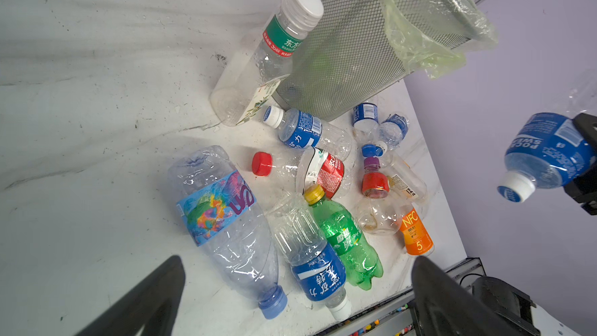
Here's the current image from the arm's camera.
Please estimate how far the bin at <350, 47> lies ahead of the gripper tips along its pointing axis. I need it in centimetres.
Approximately 25.7 cm.
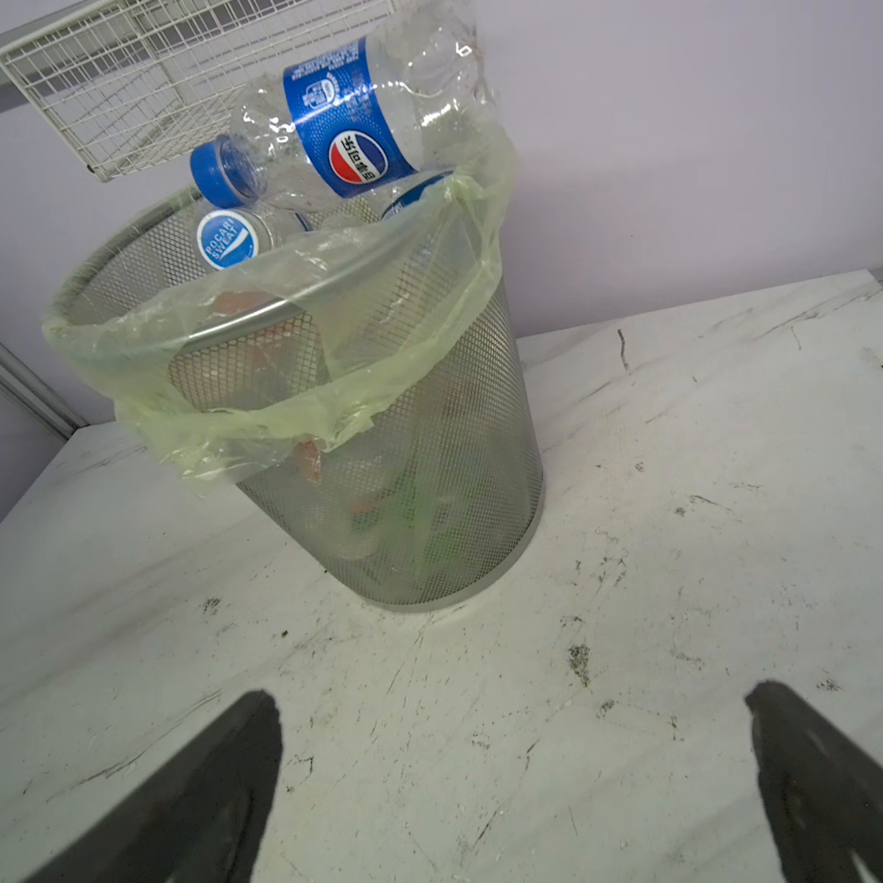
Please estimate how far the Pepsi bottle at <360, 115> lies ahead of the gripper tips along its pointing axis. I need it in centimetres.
Approximately 19.6 cm.
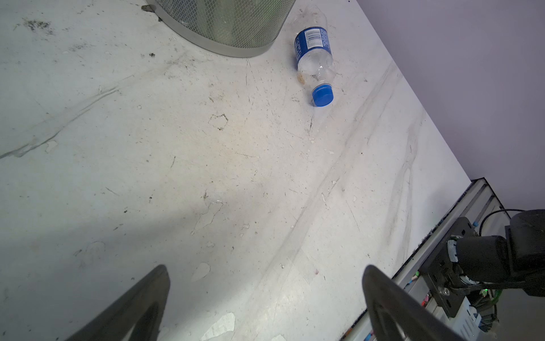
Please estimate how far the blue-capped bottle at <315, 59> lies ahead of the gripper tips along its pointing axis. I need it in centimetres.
Approximately 27.2 cm.
